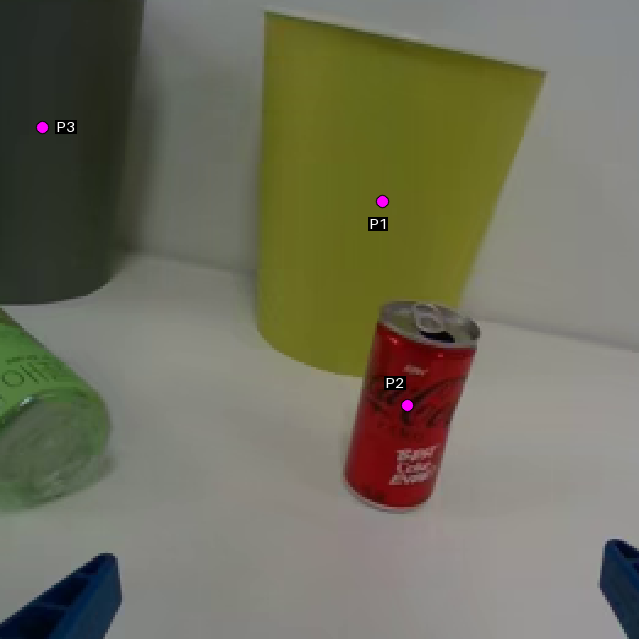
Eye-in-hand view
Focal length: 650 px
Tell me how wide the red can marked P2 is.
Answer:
50 millimeters
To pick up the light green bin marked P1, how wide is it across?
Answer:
166 millimeters
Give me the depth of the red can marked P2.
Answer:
322 millimeters
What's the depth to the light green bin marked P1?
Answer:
418 millimeters
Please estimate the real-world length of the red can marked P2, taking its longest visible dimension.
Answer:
112 millimeters
